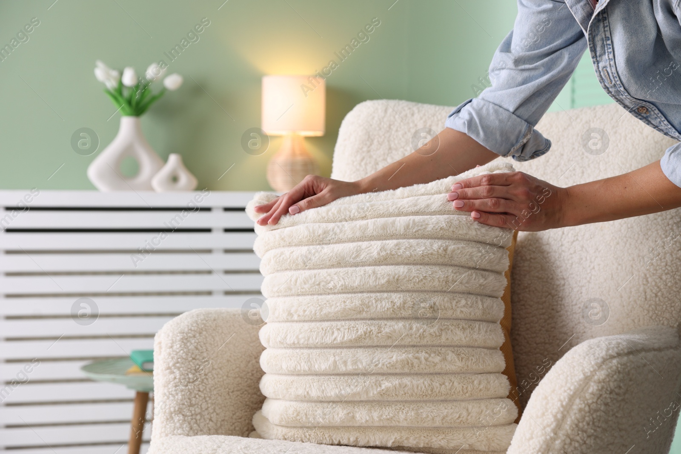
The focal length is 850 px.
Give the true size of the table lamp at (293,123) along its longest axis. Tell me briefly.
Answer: My estimate is 0.32 meters.
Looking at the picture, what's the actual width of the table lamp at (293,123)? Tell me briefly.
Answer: About 0.17 meters across.
